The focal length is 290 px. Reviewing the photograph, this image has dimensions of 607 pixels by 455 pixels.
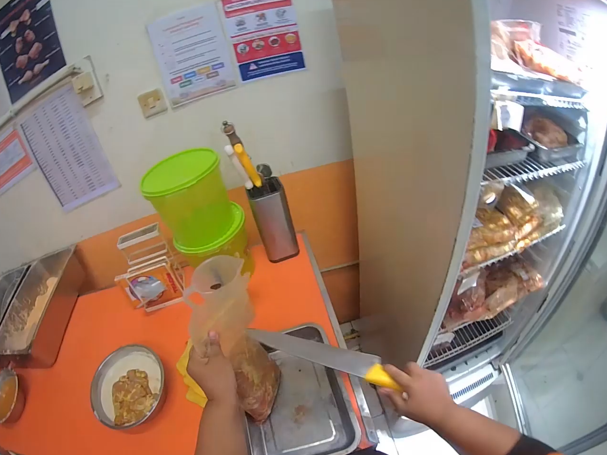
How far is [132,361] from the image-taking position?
58.1 cm

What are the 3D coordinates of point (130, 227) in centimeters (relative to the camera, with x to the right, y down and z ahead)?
(-66.5, -0.8, 98.6)

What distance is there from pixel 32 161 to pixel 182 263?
71.2 centimetres

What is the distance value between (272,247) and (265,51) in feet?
1.973

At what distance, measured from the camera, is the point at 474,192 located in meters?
0.362

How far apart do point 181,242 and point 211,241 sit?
82mm

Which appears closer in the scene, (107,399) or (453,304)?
(107,399)

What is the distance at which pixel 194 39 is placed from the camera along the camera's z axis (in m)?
0.682

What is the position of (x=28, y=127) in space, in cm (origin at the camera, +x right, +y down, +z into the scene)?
(-95.8, -38.5, 63.9)

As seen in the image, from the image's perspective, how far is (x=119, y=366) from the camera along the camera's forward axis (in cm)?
56.4

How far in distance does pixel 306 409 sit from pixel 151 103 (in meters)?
0.915

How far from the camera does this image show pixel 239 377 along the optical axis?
18.06 inches

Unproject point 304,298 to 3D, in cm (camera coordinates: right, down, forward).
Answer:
(0.5, 19.3, 77.6)

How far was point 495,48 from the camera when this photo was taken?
369 mm

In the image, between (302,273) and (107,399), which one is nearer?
(107,399)

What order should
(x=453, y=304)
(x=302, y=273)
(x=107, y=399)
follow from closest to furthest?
1. (x=107, y=399)
2. (x=453, y=304)
3. (x=302, y=273)

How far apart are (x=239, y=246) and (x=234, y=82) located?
49.6cm

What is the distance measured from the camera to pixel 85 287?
97.7cm

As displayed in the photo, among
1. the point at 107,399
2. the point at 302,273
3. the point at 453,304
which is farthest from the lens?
the point at 302,273

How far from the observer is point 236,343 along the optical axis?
0.470 meters

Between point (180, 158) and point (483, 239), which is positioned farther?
point (180, 158)

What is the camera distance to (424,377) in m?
0.390

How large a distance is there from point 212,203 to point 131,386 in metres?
0.506
